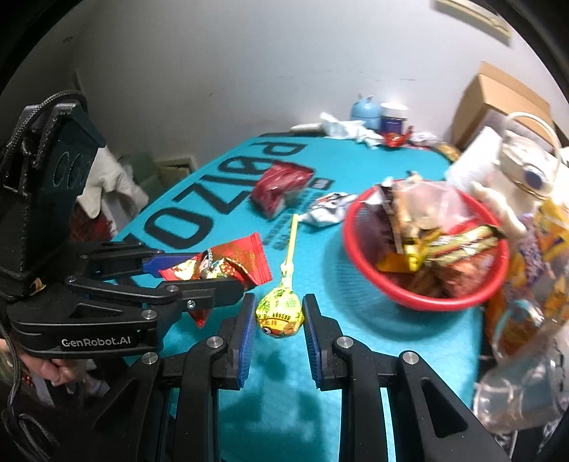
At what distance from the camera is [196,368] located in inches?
2.42

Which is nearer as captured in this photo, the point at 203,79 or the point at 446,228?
the point at 446,228

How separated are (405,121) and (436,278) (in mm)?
536

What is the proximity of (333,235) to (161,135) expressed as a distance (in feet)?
3.72

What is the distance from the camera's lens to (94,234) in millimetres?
616

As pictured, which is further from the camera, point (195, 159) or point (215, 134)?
point (195, 159)

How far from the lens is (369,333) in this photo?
0.17m

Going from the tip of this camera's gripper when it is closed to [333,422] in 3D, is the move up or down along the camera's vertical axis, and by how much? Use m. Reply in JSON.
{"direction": "down", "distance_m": 0.101}

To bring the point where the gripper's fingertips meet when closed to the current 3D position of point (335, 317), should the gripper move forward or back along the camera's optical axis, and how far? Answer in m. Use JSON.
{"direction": "forward", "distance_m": 0.064}

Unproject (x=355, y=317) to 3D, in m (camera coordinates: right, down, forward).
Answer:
(0.070, 0.071, 0.188)

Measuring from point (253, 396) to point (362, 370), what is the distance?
0.435 feet

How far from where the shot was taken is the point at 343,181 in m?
0.36

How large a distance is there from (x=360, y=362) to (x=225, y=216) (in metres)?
0.32

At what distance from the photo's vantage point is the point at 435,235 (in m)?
0.15

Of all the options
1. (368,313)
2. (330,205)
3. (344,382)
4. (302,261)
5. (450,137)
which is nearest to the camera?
(344,382)

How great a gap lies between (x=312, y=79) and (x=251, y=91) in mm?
220

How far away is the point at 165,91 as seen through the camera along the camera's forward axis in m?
0.74

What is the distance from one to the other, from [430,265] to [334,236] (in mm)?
137

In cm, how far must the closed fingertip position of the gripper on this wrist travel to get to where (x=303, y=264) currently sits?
12.2

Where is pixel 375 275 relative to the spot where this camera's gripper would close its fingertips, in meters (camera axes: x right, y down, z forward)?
(0.071, -0.011, 0.024)

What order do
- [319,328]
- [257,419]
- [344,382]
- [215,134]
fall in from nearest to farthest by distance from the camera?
[344,382]
[319,328]
[257,419]
[215,134]

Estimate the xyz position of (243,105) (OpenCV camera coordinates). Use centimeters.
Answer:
(-13.2, -49.0, 66.7)

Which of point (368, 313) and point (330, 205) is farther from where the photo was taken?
point (330, 205)

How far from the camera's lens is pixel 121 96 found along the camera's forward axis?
86.0 cm

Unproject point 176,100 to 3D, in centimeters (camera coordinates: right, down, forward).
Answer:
(-47.2, -64.4, 75.8)

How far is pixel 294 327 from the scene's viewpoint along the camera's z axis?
10.5 cm

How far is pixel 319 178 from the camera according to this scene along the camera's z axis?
38.3cm
